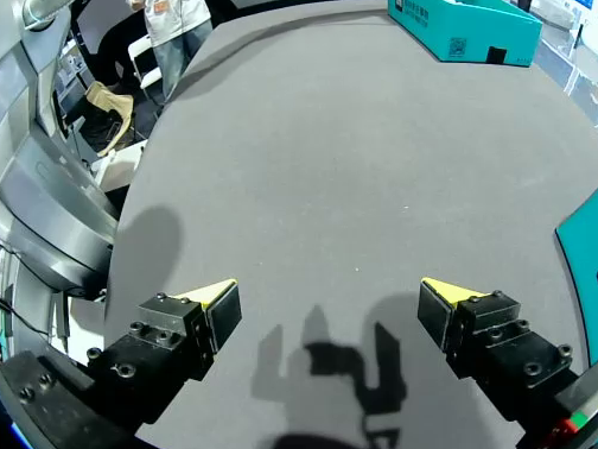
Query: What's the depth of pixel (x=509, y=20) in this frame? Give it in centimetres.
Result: 24.3 centimetres
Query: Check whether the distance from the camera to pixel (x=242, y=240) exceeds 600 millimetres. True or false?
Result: False
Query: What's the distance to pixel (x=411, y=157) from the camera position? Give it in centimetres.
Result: 28.6 centimetres
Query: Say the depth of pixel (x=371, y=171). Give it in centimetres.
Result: 28.8 centimetres
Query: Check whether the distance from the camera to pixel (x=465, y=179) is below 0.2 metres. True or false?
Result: False
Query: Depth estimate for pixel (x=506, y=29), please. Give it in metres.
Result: 0.265 metres
